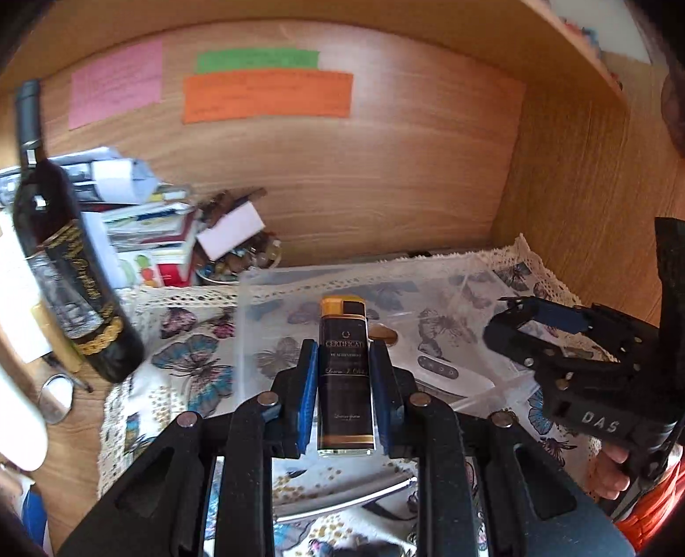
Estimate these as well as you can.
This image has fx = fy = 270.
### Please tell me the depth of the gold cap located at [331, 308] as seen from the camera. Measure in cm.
13.5 centimeters

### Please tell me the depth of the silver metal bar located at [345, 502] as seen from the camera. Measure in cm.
13.6 centimeters

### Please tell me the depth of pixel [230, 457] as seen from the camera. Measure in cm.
5.1 centimeters

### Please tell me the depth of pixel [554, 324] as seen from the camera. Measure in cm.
15.7 centimeters

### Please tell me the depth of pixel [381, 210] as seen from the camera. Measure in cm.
39.3 centimeters

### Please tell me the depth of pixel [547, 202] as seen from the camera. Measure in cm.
33.6 centimeters

